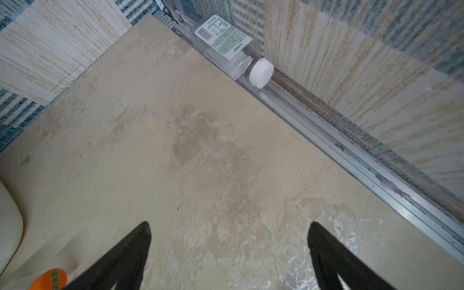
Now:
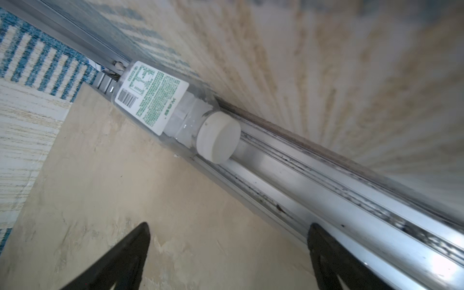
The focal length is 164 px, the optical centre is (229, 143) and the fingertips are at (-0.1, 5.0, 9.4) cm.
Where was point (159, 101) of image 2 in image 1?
[230, 42]
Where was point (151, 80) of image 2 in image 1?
[225, 29]
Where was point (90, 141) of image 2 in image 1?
[154, 56]
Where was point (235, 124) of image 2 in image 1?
[273, 69]
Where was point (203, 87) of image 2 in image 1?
[258, 44]
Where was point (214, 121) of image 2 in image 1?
[265, 61]
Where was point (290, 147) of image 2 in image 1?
[291, 97]
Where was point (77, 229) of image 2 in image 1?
[136, 110]
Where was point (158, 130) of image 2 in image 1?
[229, 57]
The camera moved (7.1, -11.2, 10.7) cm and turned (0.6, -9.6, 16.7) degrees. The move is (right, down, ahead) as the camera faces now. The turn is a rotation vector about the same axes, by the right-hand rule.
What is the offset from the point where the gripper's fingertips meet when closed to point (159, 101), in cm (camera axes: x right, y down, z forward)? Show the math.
In image 1: (230, 42)
Lens distortion: small
Without the rotation = (230, 42) rotated by (-0.6, 9.6, -16.7) degrees = (228, 44)
Parallax in x = 228 - 159 = 69 px
Pixels from centre = 228 - 229 = -1 px
Depth = (focal length × move right - pixels from centre × move ahead) / parallax = (164 × 7.1 - (-1) × 10.7) / 69 = (1164.4 - (-10.7)) / 69 = 1175.1 / 69 = 17.0 cm
Right of the camera ≈ -7.2 cm
Down from the camera ≈ -4.1 cm
From the fingertips = (right, down, depth) - fingertips = (-7.2, -4.1, 17.0) - (-0.1, 5.0, 9.4) = (-7.1, -9.1, 7.6) cm
Is that point where the fingertips would close? no
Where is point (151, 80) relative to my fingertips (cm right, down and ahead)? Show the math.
In image 1: (225, 29)
Lens distortion: small
Without the rotation = (225, 29) rotated by (-0.6, 9.6, -16.7) degrees = (220, 34)
Parallax in x = 220 - 151 = 69 px
Pixels from centre = 220 - 229 = -9 px
Depth = (focal length × move right - pixels from centre × move ahead) / parallax = (164 × 7.1 - (-9) × 10.7) / 69 = (1164.4 - (-96.3)) / 69 = 1260.7 / 69 = 18.3 cm
Right of the camera ≈ -8.7 cm
Down from the camera ≈ -6.6 cm
From the fingertips = (right, down, depth) - fingertips = (-8.7, -6.6, 18.3) - (-0.1, 5.0, 9.4) = (-8.6, -11.6, 8.9) cm
Is that point where the fingertips would close? no
